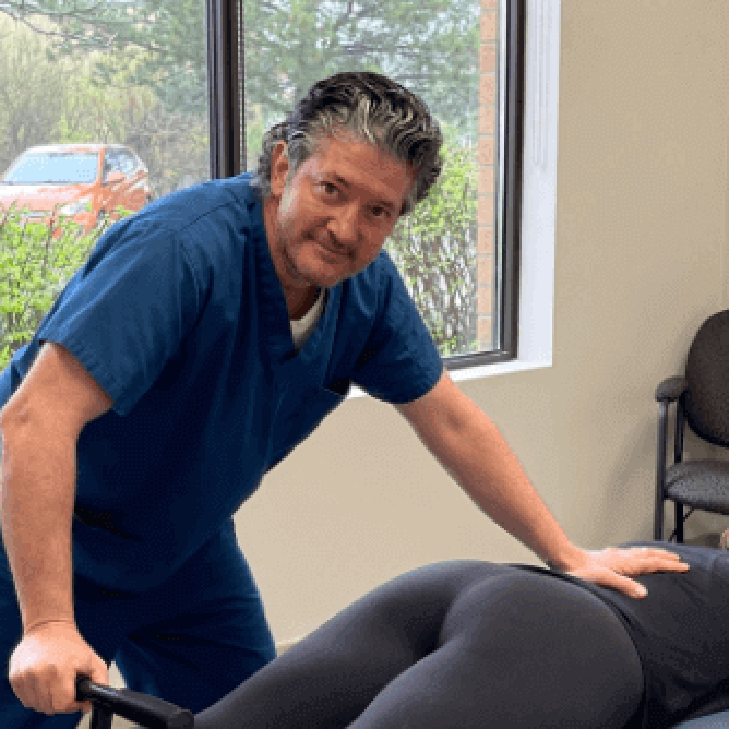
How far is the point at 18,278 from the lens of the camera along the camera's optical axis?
2.38 meters

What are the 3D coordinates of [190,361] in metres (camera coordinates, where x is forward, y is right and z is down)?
(1.44, -0.19, 0.00)

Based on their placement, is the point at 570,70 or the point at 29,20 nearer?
the point at 29,20

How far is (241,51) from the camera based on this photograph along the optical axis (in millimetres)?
2485

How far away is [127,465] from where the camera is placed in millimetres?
1477

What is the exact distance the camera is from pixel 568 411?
10.0ft

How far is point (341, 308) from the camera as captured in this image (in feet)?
5.22

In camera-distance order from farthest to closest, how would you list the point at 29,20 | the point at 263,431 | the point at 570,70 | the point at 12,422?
1. the point at 570,70
2. the point at 29,20
3. the point at 263,431
4. the point at 12,422

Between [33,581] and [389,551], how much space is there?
164 centimetres

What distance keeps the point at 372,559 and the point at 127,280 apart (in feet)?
5.18

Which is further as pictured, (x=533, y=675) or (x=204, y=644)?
(x=204, y=644)

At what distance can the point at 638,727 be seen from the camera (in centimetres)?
154

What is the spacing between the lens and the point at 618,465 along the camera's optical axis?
3.18 meters

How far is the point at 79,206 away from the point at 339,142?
3.80 feet

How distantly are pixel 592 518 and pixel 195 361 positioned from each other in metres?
1.90

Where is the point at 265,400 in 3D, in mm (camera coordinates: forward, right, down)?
(1529, -117, 42)

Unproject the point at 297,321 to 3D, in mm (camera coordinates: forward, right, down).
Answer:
(1522, -78, -50)

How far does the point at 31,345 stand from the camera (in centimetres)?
145

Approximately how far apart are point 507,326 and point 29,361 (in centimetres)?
172

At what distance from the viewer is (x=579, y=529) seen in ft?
10.3

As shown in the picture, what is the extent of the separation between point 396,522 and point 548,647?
1391mm

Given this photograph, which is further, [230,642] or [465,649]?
[230,642]

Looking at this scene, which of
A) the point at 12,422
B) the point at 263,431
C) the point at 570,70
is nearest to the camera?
the point at 12,422
